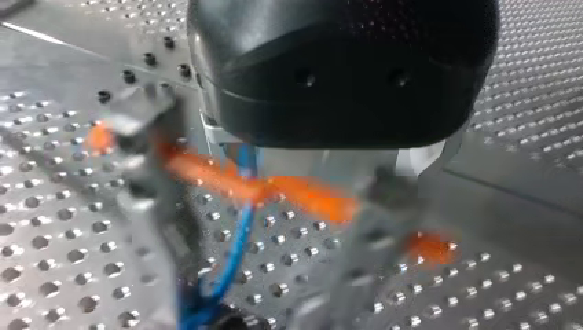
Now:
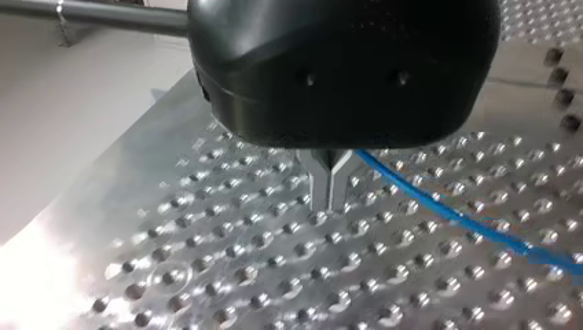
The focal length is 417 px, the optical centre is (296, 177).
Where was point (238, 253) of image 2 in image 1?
out of view
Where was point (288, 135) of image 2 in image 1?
on the gripper
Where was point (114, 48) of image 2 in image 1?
out of view
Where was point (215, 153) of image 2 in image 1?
out of view
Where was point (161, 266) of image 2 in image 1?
out of view
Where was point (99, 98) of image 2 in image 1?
out of view
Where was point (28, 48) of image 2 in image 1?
out of view
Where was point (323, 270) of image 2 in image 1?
out of view
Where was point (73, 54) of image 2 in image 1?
out of view
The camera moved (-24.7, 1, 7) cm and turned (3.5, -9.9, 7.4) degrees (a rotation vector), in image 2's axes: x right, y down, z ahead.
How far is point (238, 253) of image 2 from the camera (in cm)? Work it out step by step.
Match in image 1: out of view, so can't triangulate
Estimated depth ≈ 18.1 cm
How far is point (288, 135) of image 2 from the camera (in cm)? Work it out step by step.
Match in image 1: it moves with the camera, so can't triangulate
Estimated depth ≈ 8.9 cm
